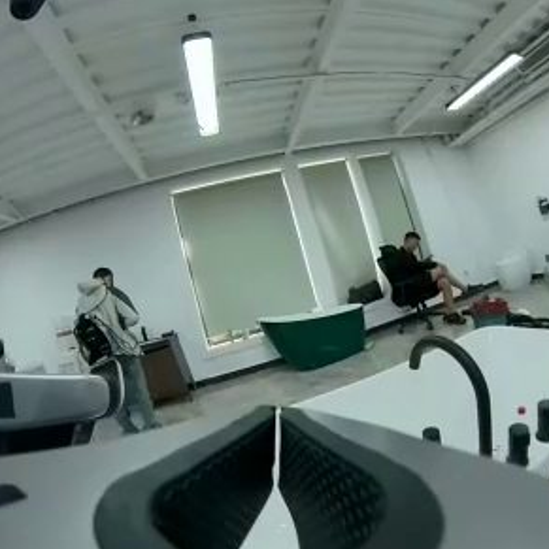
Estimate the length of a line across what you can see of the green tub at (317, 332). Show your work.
Actual size ≈ 105.2 cm
Edge pixels: (274, 345), (365, 330)
Size in pixels = √((365 - 274)² + (345 - 330)²) = 92 px
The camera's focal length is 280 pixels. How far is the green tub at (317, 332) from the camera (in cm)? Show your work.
Depth = focal length × actual size / size in pixels = 280 × 105.2 / 92 = 320.2 cm
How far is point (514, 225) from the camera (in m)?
3.731
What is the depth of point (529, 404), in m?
0.875
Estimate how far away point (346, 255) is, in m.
3.935
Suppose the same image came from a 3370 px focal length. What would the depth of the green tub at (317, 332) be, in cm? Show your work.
Depth = focal length × actual size / size in pixels = 3370 × 105.2 / 92 = 3853.5 cm
